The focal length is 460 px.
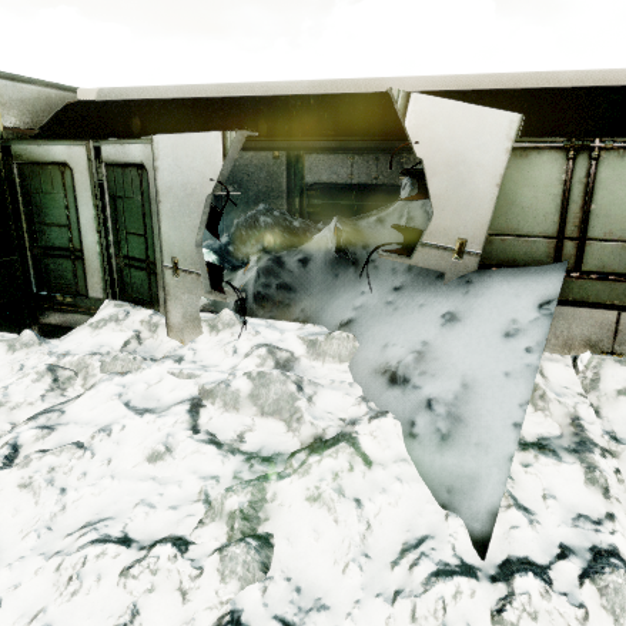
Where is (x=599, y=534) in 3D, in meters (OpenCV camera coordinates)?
(2.00, 1.53, 3.19)

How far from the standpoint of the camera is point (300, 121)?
608cm

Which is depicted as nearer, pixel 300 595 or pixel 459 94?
pixel 300 595

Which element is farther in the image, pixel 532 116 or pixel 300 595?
pixel 532 116

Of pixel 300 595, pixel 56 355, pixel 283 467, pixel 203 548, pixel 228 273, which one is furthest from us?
pixel 228 273

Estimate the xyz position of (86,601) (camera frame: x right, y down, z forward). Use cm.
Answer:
(-141, 178, 301)

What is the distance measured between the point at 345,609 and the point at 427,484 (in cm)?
117

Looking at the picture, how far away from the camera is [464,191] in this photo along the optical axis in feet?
16.8

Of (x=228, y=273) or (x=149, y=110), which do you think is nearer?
(x=149, y=110)

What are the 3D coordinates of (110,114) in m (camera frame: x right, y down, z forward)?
(-3.19, -3.15, 7.20)

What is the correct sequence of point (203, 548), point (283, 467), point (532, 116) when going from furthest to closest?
point (532, 116) > point (283, 467) > point (203, 548)

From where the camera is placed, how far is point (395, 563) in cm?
312

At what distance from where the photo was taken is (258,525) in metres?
3.38

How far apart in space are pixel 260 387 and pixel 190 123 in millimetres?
4136

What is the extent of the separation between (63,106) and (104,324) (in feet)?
13.6

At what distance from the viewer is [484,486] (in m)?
3.48

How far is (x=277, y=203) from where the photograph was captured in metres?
10.1

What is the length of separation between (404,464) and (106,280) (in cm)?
567

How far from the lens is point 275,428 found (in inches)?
179

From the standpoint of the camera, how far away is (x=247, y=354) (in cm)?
552

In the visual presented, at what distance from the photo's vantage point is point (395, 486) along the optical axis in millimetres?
3675

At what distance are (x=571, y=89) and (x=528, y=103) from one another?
1.95ft

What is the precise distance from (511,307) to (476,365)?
90cm
